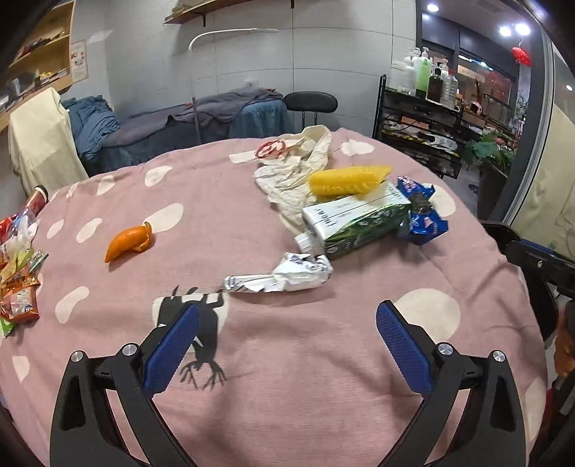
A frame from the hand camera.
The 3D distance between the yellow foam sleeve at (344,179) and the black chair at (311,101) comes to 115 centimeters.
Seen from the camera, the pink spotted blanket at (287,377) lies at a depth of 12 centimeters.
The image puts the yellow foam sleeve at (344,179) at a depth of 22 centimeters.
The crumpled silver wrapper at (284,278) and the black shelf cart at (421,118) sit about 88 centimeters from each other.
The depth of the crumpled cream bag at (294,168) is 29 centimeters.
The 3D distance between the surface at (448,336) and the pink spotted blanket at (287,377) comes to 13 centimeters.
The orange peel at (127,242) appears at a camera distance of 22 centimeters.
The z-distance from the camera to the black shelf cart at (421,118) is 66 centimeters.
